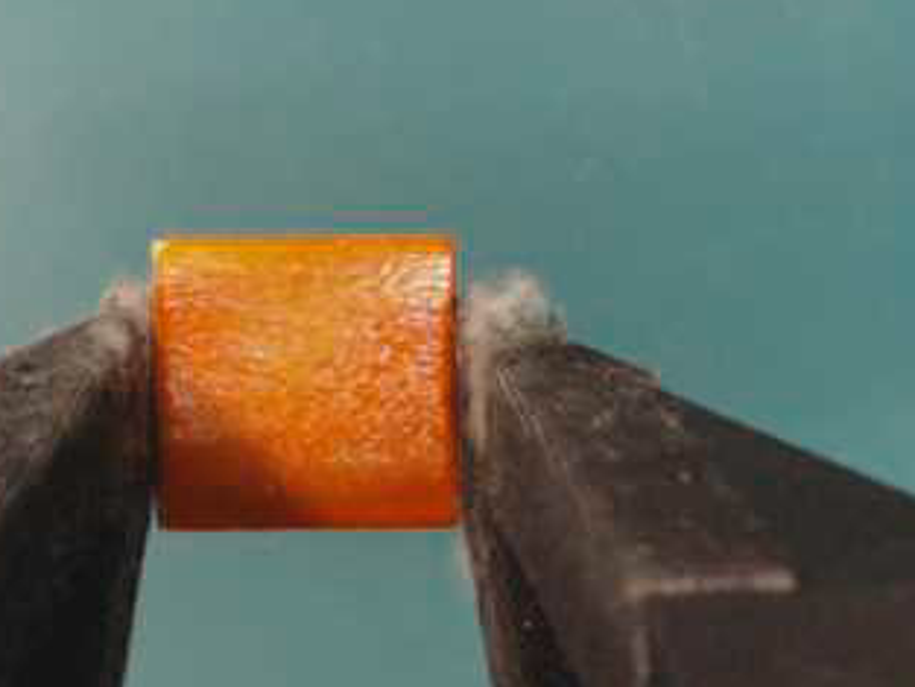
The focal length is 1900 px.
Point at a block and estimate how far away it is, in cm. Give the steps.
Position in the image: (308, 384)
Endpoints: (302, 238), (307, 528)
Span in pixels = √((307 − 302)² + (528 − 238)²) = 290 px
Physical span ≈ 2.4 cm
Depth = focal length × physical span / span in pixels = 1900 × 2.4 / 290 = 15.7 cm
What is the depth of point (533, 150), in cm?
37.4
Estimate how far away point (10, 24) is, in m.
0.390
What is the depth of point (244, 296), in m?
0.158
